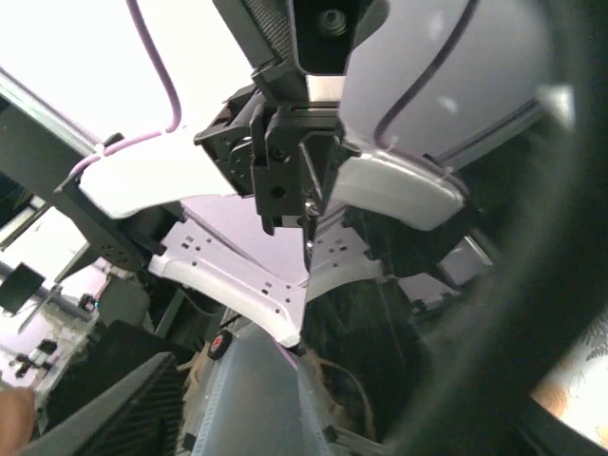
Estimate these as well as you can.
How far away from the viewer does the surface at 99,311 sit?
190.8 cm

Along the viewing direction, how far away is the surface at 249,396?
77.9 cm

Quick one: how much further out is the surface at 51,291 than the surface at 228,269?
286.7 cm

In this picture, how far from the camera is the surface at 96,235?
43.1 cm

Would you say the surface at 348,42 is behind the surface at 280,301, depth-wise, from the camera's view? True or false?
False

